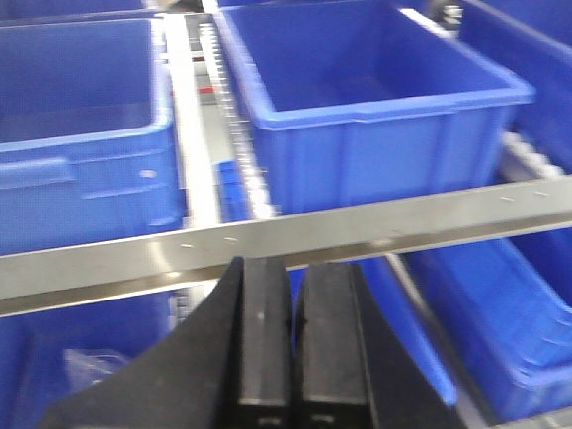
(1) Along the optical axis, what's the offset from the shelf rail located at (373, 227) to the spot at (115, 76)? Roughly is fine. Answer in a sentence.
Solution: My estimate is 19 cm.
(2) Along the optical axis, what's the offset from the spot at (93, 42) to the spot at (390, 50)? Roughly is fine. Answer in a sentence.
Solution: My estimate is 13 cm.
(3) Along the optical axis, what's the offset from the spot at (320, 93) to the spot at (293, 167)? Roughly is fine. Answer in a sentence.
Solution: My estimate is -41 cm.
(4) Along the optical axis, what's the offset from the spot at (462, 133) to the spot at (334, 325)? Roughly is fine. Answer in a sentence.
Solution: My estimate is -54 cm.
